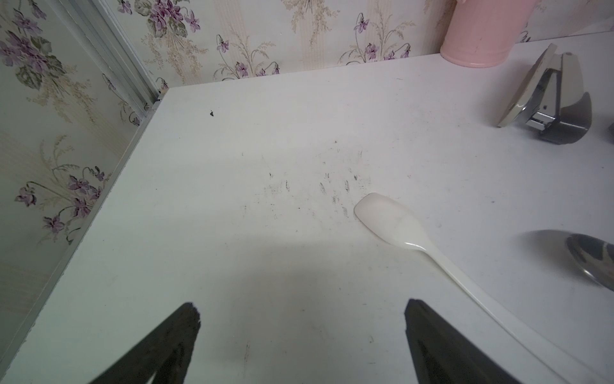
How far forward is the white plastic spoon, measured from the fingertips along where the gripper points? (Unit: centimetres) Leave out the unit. 10.2
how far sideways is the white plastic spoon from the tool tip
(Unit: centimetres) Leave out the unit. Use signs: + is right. 7.5
